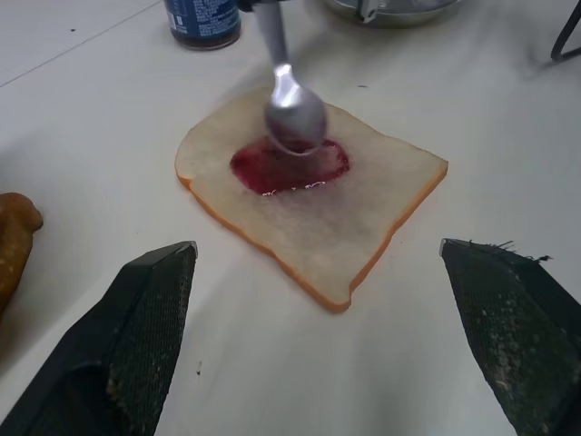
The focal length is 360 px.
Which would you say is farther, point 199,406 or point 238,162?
point 238,162

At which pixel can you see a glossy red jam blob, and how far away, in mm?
(288,168), 193 mm

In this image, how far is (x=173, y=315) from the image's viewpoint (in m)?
0.083

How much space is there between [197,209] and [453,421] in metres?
0.153

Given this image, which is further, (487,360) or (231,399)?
(231,399)

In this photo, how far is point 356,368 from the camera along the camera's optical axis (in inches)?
5.82

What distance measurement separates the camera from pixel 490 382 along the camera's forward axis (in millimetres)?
79

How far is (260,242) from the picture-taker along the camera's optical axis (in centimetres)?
17.1

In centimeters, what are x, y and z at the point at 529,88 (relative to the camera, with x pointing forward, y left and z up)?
(25.4, -17.2, 9.5)

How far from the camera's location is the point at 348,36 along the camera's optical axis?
29.4 cm

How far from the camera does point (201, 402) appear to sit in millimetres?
141

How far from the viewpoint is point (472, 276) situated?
8.5cm

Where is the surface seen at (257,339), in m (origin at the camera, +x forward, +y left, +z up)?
(0.155, 0.014, -0.051)

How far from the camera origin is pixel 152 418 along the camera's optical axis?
0.224ft

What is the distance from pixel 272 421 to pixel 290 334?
34 millimetres

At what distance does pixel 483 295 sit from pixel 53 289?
182 mm

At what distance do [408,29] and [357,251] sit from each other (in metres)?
0.230
